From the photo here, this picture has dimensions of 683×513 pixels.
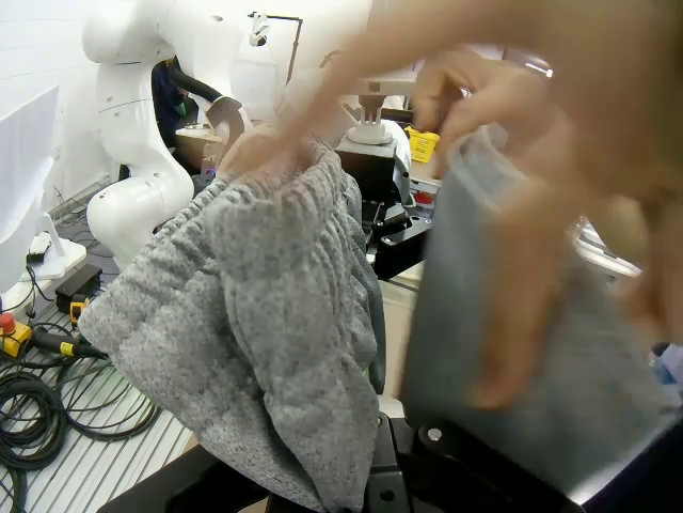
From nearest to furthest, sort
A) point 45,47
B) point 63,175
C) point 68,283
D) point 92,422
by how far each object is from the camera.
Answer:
1. point 92,422
2. point 68,283
3. point 45,47
4. point 63,175

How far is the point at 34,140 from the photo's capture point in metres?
0.691

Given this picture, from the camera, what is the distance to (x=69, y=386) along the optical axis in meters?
0.624

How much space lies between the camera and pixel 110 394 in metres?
0.652

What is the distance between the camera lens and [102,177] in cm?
299.9

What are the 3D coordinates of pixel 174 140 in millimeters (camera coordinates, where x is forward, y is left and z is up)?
(2203, 1069, 805)

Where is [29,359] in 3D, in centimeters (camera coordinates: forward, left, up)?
(62.6, 68.6, -20.1)

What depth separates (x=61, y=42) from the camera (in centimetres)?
182.1

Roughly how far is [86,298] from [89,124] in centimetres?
262.9

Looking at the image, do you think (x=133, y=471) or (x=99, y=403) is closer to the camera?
(x=133, y=471)

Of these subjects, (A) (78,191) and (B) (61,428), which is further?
(A) (78,191)

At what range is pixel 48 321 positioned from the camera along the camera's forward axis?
74.3cm

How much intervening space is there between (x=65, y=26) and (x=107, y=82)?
2.317m

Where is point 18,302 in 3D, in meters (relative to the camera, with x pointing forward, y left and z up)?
(0.690, 0.781, -0.085)

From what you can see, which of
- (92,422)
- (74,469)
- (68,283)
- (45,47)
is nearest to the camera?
(74,469)

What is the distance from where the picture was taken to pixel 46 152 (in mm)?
847

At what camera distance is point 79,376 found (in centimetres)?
65.0

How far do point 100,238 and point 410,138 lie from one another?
2.214 metres

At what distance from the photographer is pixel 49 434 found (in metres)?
0.511

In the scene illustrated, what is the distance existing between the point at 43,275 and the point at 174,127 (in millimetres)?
1704

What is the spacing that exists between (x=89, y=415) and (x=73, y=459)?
0.107 m

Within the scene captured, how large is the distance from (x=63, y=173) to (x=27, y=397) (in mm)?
2606

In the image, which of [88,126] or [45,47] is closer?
[45,47]
